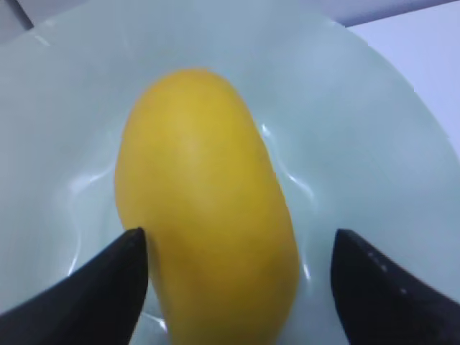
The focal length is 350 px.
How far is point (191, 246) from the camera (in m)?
0.111
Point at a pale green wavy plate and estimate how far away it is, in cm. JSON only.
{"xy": [359, 129], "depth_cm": 15.4}
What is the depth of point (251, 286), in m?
0.111
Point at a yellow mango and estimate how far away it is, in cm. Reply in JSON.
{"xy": [205, 201], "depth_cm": 11.2}
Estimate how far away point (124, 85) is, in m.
0.180
